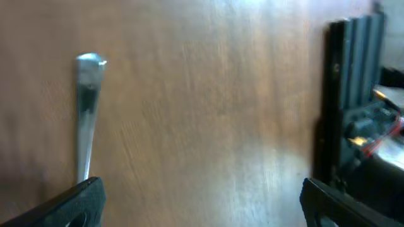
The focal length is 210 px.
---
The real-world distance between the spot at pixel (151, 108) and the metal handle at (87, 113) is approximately 55 millimetres.
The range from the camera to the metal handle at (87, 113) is 180 millimetres.
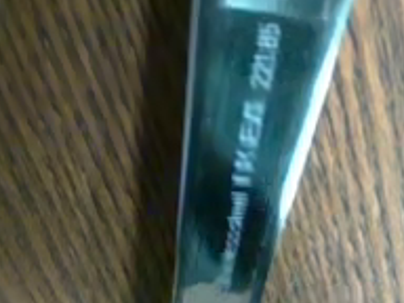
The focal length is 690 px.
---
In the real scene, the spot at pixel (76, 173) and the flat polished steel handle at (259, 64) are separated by 26 millimetres, point to point.
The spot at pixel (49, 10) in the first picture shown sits 152 millimetres from the camera.
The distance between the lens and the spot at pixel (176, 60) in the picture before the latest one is 189 millimetres.
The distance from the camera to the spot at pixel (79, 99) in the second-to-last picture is 175 millimetres.
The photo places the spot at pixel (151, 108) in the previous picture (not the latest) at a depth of 196 millimetres.
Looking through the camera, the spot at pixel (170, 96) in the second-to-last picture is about 197 millimetres away.
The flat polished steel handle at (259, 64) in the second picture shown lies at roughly 67 millimetres from the camera.
